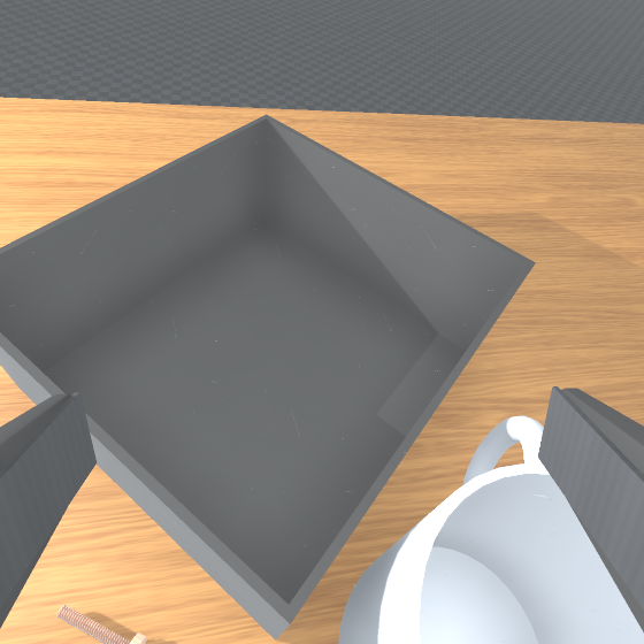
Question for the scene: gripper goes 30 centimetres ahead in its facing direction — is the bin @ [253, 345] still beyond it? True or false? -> False.
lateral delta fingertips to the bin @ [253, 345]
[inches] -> My estimate is 1.5 inches to the left.
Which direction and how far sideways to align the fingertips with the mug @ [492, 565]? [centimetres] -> About 8.0 centimetres to the right, I think.
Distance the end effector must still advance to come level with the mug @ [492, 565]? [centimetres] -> 7.6 centimetres ahead.
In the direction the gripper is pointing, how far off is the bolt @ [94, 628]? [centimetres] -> 4.7 centimetres ahead.
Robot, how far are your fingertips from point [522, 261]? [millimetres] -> 181 millimetres away.
